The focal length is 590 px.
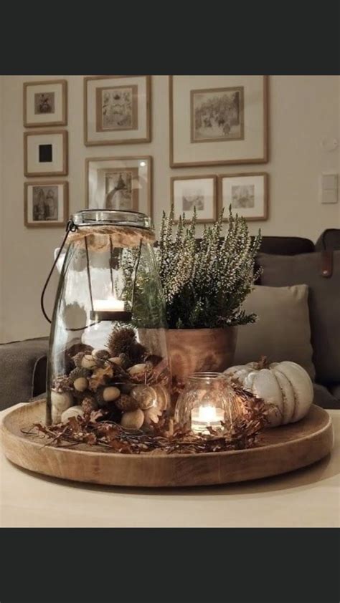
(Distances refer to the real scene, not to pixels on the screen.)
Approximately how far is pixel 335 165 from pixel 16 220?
166 cm

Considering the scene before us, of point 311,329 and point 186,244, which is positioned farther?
point 311,329

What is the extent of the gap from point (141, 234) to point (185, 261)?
0.12 m

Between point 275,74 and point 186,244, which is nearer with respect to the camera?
point 186,244

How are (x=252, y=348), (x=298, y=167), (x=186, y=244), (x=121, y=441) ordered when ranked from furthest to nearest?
(x=298, y=167) > (x=252, y=348) > (x=186, y=244) > (x=121, y=441)

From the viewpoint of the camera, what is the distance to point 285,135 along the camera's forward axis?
2.79 m

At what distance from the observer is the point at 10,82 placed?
315 centimetres

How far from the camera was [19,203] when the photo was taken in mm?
3145

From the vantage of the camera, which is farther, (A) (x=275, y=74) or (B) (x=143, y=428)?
(A) (x=275, y=74)

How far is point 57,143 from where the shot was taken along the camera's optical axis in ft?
10.0

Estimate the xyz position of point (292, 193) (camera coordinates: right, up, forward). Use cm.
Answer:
(58, 52, 279)

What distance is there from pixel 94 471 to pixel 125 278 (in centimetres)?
26

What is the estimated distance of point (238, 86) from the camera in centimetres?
285

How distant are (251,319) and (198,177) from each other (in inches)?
79.3

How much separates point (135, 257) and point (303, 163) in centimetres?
218

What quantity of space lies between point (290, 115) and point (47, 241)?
138cm

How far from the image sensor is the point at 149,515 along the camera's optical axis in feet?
1.83

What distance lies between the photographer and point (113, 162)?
2.99 meters

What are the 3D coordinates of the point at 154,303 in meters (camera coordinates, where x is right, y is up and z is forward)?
(-0.02, 0.00, 0.79)

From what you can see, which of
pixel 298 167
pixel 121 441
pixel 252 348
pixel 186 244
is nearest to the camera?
pixel 121 441

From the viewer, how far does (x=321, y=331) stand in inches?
73.0

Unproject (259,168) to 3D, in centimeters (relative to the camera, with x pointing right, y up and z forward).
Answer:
(43, 64, 282)

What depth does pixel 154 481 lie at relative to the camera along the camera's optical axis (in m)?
0.62
